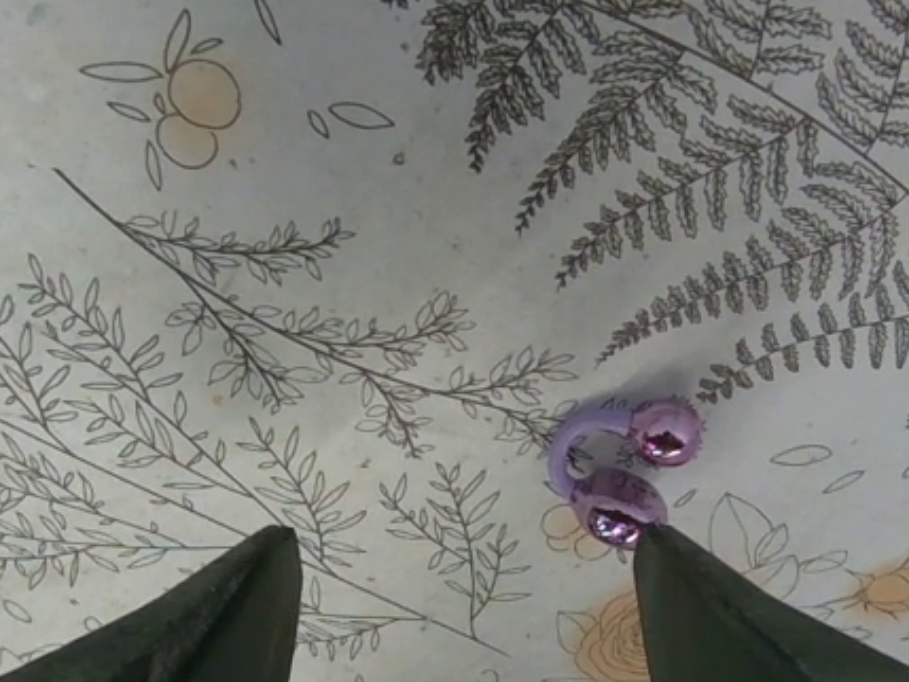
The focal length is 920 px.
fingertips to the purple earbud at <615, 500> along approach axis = 0.02 meters
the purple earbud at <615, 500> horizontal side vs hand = right
